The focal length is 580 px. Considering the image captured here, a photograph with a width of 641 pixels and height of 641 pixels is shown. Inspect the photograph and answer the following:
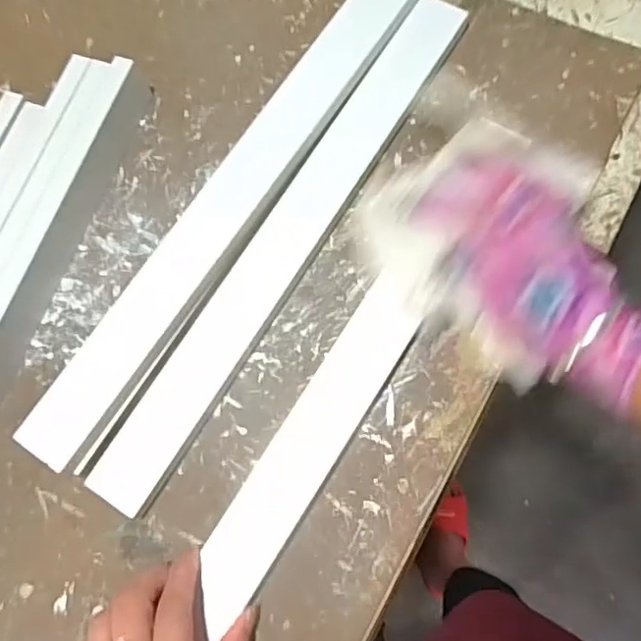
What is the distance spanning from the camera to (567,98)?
439 millimetres

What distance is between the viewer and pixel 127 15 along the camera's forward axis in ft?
1.612

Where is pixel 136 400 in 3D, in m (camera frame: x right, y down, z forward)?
(-0.121, 0.053, 0.386)

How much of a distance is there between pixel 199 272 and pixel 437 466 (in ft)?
0.658

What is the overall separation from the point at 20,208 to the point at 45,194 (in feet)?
0.064

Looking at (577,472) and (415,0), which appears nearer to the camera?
(415,0)

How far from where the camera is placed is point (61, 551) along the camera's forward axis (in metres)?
0.381

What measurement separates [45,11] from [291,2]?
0.696 ft

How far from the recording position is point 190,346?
1.299 ft

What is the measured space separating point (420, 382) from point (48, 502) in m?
0.260

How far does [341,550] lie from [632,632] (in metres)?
1.139

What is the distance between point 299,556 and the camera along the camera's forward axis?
368mm

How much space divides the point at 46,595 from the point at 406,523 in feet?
0.774

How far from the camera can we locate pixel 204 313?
0.403 meters

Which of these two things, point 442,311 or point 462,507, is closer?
point 442,311

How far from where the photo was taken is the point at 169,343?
0.387m

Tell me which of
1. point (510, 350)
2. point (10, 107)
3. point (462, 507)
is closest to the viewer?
point (510, 350)

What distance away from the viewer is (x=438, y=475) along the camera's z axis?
37.3 centimetres

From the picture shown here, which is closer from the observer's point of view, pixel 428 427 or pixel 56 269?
pixel 428 427

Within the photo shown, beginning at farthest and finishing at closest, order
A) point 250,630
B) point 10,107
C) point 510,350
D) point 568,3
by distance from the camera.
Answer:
point 568,3 > point 10,107 > point 510,350 > point 250,630

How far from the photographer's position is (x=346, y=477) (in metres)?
0.377

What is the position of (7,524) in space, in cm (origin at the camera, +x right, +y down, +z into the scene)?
(-20.9, 13.6, 38.9)

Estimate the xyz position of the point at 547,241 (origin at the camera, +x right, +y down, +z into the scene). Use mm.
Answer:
(137, -47, 352)
